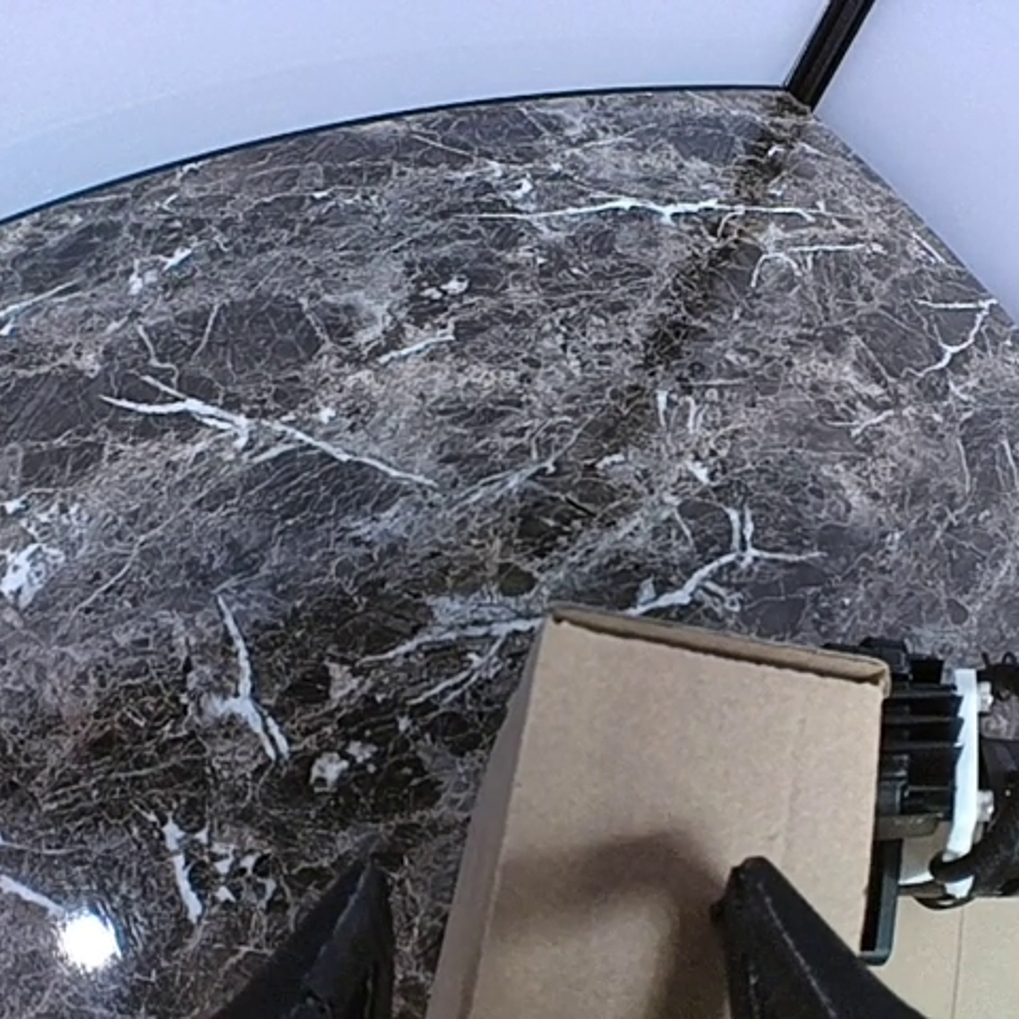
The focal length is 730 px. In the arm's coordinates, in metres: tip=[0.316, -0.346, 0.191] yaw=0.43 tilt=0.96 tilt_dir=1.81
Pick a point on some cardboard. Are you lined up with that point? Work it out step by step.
Cardboard: pixel (665, 752)
Going straight down, the gripper lands at: (557, 898)
Gap right in the picture: about 0.018 m
Gap up in the picture: about 0.023 m
Picture right, in the arm's axes = (cos(yaw), sin(yaw)) = (cos(0.43), sin(0.43)) = (0.909, 0.417)
Picture up, in the arm's axes = (-sin(yaw), cos(yaw)) = (-0.417, 0.909)
Move = gap right * picture right + gap up * picture up = 0.018 * (0.909, 0.417) + 0.023 * (-0.417, 0.909) = (0.007, 0.028) m
Goal = tip + move = (0.316, -0.346) + (0.007, 0.028) = (0.323, -0.318) m
Distance to move = sqrt(0.007^2 + 0.028^2) = 0.029 m
Lined up (within 0.02 m)? 0.029 >= 0.02, so no
